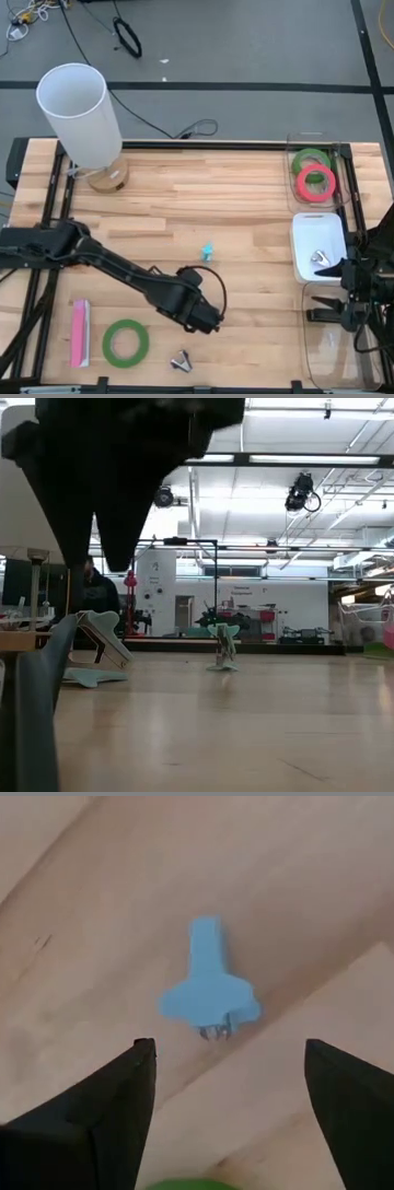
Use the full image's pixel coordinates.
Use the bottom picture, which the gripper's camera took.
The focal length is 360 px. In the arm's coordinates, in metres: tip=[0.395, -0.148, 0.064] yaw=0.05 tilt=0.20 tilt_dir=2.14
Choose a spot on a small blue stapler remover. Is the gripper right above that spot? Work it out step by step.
Small blue stapler remover: pixel (209, 983)
Going straight down, the gripper lands at: (235, 1009)
Offset right in the picture ≈ -0.010 m
Offset up in the picture ≈ 0.021 m
Picture right, in the arm's axes = (cos(yaw), sin(yaw)) = (cos(0.05), sin(0.05)) = (0.999, 0.050)
Picture up, in the arm's axes = (-sin(yaw), cos(yaw)) = (-0.050, 0.999)
Move = offset right × picture right + offset up × picture up = -0.010 × (0.999, 0.050) + 0.021 × (-0.050, 0.999) = (-0.011, 0.020) m
New position = tip + move = (0.395, -0.148) + (-0.011, 0.020) = (0.384, -0.128) m
Distance to move = √((-0.011)² + 0.020²) = 0.023 m
Lined up (within 0.02 m)? 0.023 ≥ 0.02, so no
